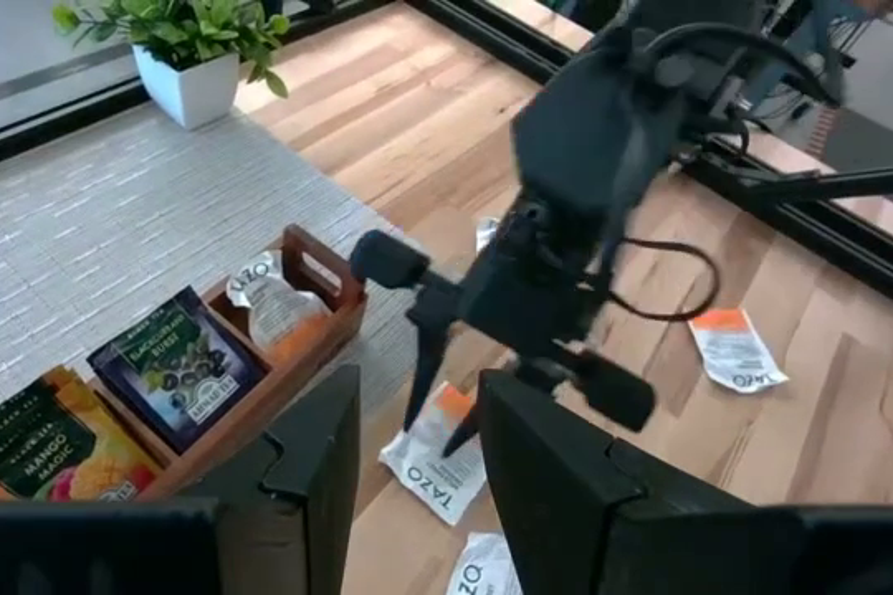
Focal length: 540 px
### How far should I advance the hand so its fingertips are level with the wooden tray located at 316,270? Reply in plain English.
The approach-axis offset between the TCP and the wooden tray located at 316,270 is 25.4 centimeters.

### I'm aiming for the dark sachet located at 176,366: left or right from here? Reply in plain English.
To grasp the dark sachet located at 176,366, the jaws have to slide left.

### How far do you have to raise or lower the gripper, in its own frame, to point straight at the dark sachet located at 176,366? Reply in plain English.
The TCP, moving up or down in the end effector's frame to center on the dark sachet located at 176,366, needs to go 8.4 centimeters down.

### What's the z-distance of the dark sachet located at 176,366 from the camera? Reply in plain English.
The depth of the dark sachet located at 176,366 is 30.8 centimeters.

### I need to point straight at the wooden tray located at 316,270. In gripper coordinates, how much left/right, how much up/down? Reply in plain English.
Aligning the claw with the wooden tray located at 316,270 in the gripper's frame takes 5.5 centimeters left and 4.9 centimeters down.

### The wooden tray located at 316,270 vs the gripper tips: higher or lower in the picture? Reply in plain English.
The wooden tray located at 316,270 is higher in the picture.

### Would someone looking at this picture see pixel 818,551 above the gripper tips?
No.

